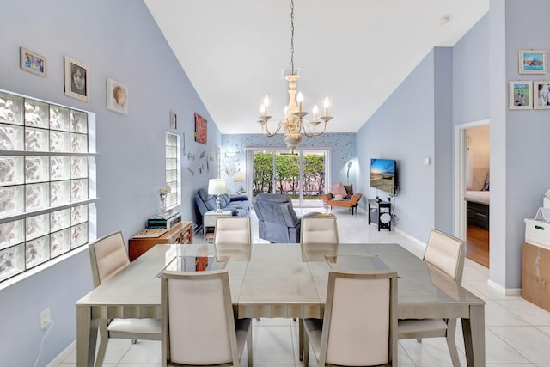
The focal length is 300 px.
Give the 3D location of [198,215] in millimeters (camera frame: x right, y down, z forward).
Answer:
(-1498, 619, 5922)

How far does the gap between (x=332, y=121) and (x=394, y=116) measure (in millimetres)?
2156

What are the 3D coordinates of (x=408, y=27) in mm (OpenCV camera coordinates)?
(1815, -2113, 4129)

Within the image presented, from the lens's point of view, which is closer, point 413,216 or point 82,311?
point 82,311

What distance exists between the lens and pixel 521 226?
303 cm

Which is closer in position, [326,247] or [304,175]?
[326,247]

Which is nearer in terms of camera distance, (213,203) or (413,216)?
(413,216)

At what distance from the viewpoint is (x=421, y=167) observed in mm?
4938

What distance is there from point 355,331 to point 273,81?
16.0ft

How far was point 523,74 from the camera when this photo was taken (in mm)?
3025

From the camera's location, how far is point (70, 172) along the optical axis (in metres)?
2.35

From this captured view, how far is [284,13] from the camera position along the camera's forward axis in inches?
150

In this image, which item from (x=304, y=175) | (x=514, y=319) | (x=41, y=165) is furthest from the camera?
(x=304, y=175)

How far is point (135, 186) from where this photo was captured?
329 centimetres

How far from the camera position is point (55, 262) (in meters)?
2.08

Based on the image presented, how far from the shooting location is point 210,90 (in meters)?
5.92

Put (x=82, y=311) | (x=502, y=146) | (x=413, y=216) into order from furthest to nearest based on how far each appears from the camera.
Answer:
1. (x=413, y=216)
2. (x=502, y=146)
3. (x=82, y=311)

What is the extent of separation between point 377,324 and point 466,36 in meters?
4.40

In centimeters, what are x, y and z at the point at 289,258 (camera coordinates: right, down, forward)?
(10, 51, 208)

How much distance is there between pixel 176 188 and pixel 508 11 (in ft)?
15.4

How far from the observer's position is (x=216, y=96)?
6211 millimetres

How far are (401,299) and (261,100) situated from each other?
18.1ft

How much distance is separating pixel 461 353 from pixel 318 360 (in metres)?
1.34
